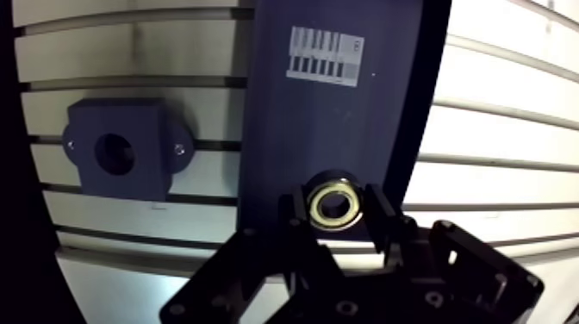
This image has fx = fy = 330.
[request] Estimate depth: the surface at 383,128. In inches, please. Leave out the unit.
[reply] 9.4
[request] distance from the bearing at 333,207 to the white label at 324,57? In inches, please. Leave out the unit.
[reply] 4.1
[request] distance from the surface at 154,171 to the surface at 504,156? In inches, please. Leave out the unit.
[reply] 12.0
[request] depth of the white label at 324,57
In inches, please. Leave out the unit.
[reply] 8.5
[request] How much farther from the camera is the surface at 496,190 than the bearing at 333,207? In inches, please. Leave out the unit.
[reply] 3.7
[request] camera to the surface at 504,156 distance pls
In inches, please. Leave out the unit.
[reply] 10.1
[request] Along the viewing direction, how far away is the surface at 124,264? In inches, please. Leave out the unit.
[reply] 11.7
